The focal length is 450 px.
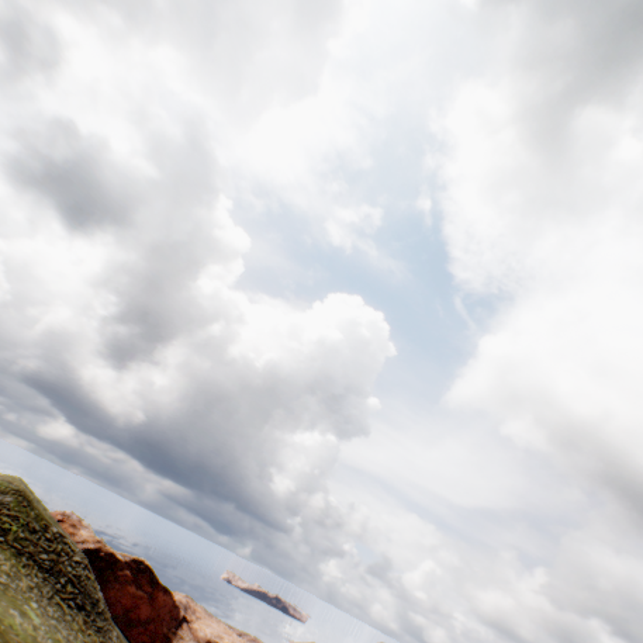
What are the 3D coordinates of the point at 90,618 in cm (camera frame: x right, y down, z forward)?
(-2007, 2635, 3929)

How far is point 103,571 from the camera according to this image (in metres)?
51.9

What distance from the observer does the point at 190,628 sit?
68014mm

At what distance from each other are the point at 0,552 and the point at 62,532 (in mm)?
10322

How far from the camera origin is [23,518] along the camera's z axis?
40433mm

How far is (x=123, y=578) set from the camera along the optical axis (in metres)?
53.4

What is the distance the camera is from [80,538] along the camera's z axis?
173 ft

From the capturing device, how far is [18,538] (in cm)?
3863

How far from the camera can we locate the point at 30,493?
46.8 meters

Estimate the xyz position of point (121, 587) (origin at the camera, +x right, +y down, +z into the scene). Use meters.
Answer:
(-23.32, 31.76, 52.82)

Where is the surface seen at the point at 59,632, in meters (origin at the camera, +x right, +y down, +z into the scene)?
(-19.22, 23.27, 33.22)

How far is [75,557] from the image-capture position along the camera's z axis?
141ft

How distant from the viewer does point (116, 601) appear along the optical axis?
51669 mm
